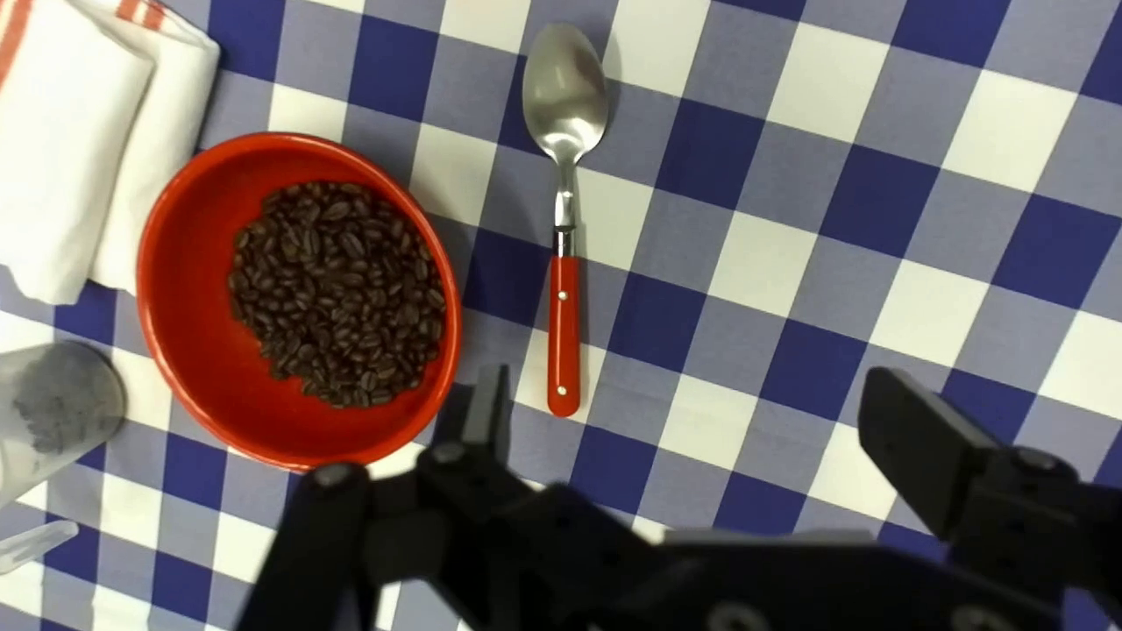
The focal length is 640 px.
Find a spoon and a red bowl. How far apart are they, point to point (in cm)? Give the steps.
Spoon: at (564, 325), depth ≈ 32.2 cm
Red bowl: at (188, 308), depth ≈ 32.8 cm
Gap in the image plane ≈ 19.1 cm
Depth gap = 32.8 - 32.2 = 0.6 cm
Straight-line distance = √(gap in the image plane² + depth gap²) = √(19.1² + 0.6²) = 19.1 cm
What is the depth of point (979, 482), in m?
0.108
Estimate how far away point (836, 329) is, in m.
0.315
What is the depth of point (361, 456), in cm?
30.8
